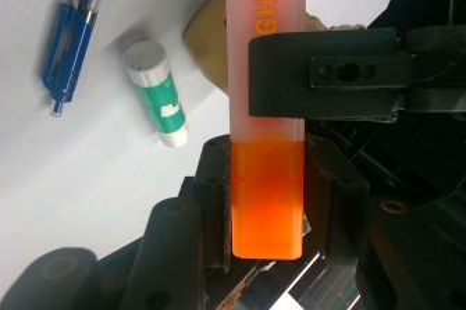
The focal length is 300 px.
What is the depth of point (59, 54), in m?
0.145
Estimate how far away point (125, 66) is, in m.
0.172
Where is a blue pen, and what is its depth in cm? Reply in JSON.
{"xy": [75, 17], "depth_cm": 13.6}
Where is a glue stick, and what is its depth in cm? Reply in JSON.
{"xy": [143, 56], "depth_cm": 17.4}
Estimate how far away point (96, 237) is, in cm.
29.8
